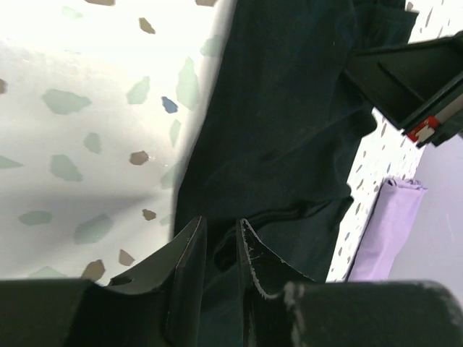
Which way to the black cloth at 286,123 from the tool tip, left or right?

From what I can see, right.

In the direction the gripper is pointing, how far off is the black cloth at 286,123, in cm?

9.5 centimetres.

